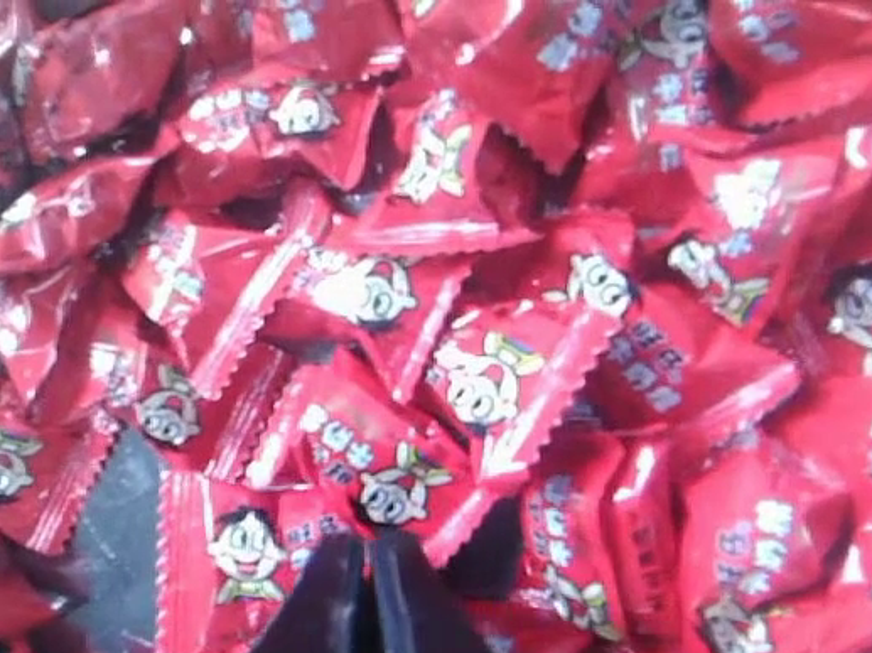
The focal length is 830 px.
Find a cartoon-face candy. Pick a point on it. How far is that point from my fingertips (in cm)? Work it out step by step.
Where the fingertips would meet: pixel (368, 590), depth ≈ 12.0 cm
Cartoon-face candy: pixel (392, 505), depth ≈ 12.7 cm
Ahead = object depth − fingertip depth = 12.7 − 12.0 = 0.7 cm
Right of the fingertips ≈ 0.4 cm
Down from the fingertips ≈ -1.1 cm
Distance = √(ahead² + right² + down²) = √(0.7² + 0.4² + (-1.1)²) = 1.4 cm
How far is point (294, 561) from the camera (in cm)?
13.4
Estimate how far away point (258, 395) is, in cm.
14.9
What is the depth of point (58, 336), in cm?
14.6
